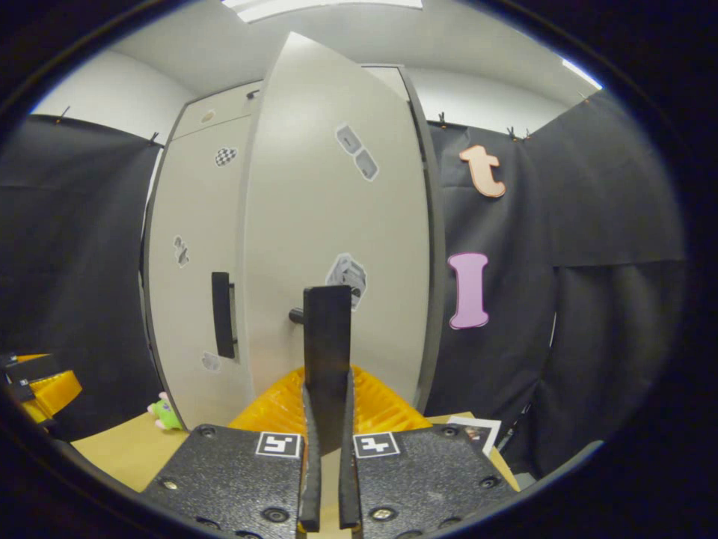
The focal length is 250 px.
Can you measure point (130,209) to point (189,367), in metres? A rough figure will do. about 0.90 metres
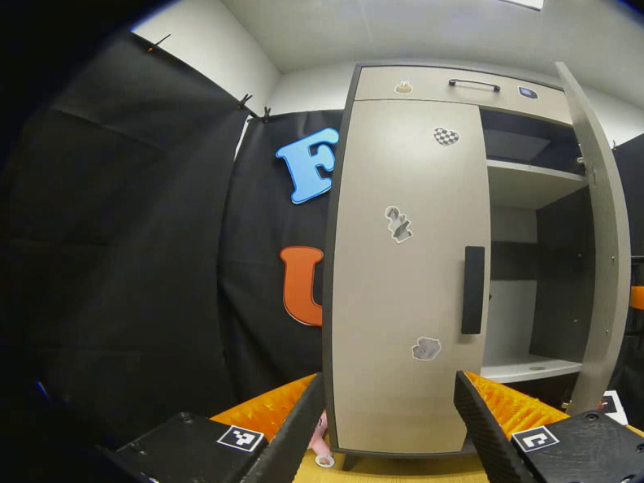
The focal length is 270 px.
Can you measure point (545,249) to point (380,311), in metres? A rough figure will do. about 0.50 metres
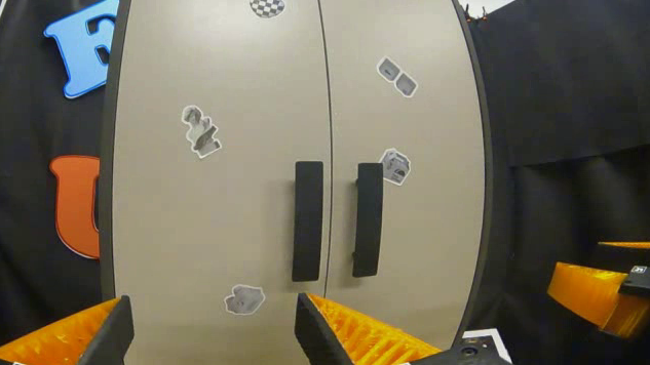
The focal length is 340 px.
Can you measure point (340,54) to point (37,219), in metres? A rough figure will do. about 0.78 metres
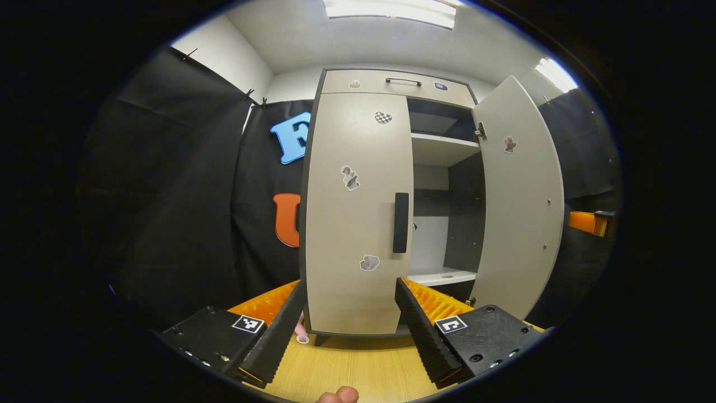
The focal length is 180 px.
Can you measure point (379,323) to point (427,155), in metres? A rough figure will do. about 0.60 metres
